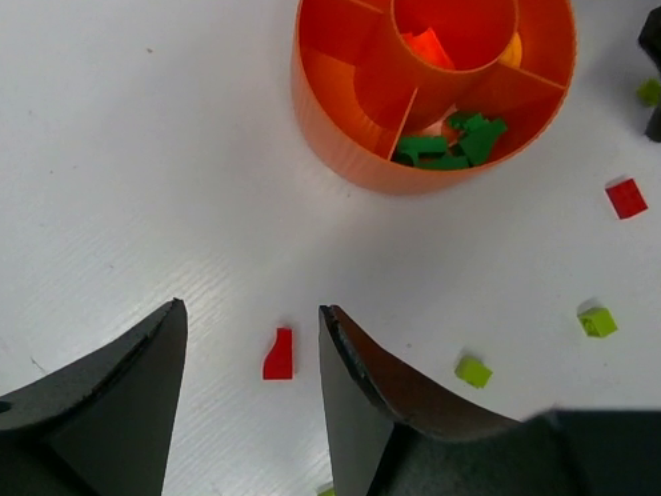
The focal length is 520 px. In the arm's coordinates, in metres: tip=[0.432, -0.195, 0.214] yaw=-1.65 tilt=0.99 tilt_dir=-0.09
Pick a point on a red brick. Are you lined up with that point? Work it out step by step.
Red brick: at (277, 354)
Where the gripper would land if lowered vertically: (260, 309)
Error right in the picture: about 0.011 m
Error up in the picture: about -0.028 m
Picture right, in the arm's axes = (cos(yaw), sin(yaw)) = (cos(-1.65), sin(-1.65)) = (-0.079, -0.997)
Picture up, in the arm's axes = (-sin(yaw), cos(yaw)) = (0.997, -0.079)
Move = error right * picture right + error up * picture up = 0.011 * (-0.079, -0.997) + (-0.028) * (0.997, -0.079) = (-0.029, -0.009) m
New position = tip + move = (0.432, -0.195) + (-0.029, -0.009) = (0.403, -0.204) m
Length of the move = sqrt((-0.029)^2 + (-0.009)^2) = 0.030 m
Lined up (within 0.02 m)? 0.030 >= 0.02, so no
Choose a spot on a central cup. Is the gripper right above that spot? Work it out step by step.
Central cup: at (453, 7)
Where the gripper would land if lowered vertically: (260, 309)
Error right in the picture: about 0.105 m
Error up in the picture: about 0.167 m
Picture right, in the arm's axes = (cos(yaw), sin(yaw)) = (cos(-1.65), sin(-1.65)) = (-0.079, -0.997)
Picture up, in the arm's axes = (-sin(yaw), cos(yaw)) = (0.997, -0.079)
Move = error right * picture right + error up * picture up = 0.105 * (-0.079, -0.997) + 0.167 * (0.997, -0.079) = (0.158, -0.118) m
New position = tip + move = (0.432, -0.195) + (0.158, -0.118) = (0.590, -0.313) m
Length of the move = sqrt(0.158^2 + (-0.118)^2) = 0.197 m
Lined up (within 0.02 m)? 0.197 >= 0.02, so no
